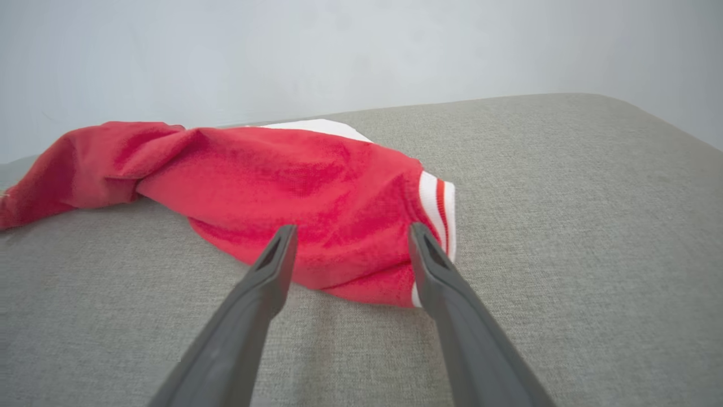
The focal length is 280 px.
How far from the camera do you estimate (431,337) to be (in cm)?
14.0

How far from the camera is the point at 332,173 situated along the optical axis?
0.601ft

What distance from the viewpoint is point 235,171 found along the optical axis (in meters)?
0.192

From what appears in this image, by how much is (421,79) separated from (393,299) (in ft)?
1.696

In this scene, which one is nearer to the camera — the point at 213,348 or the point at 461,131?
the point at 213,348

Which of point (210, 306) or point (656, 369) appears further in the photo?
point (210, 306)

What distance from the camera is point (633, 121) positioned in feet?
0.965

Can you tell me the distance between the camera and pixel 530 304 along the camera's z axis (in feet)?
0.479

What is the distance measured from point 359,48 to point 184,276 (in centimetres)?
49.7

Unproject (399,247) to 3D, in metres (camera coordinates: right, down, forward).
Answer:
(0.018, 0.012, 0.140)

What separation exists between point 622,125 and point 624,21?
1.209 feet

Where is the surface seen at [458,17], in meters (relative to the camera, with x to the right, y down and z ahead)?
(0.168, -0.362, 0.473)

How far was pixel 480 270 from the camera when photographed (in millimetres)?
163

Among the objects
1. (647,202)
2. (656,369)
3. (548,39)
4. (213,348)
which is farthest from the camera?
(548,39)

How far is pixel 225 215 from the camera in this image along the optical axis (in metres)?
0.184

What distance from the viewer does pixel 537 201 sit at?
0.198 meters

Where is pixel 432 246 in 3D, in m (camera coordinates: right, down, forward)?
(0.025, 0.008, 0.098)

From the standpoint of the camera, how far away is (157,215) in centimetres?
22.9

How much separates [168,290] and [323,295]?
102 millimetres

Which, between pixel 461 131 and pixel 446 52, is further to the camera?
pixel 446 52

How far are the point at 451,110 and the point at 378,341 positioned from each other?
0.315 m

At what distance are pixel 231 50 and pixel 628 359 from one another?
0.662 meters

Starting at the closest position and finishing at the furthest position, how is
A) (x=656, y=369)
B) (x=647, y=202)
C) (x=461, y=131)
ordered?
1. (x=656, y=369)
2. (x=647, y=202)
3. (x=461, y=131)
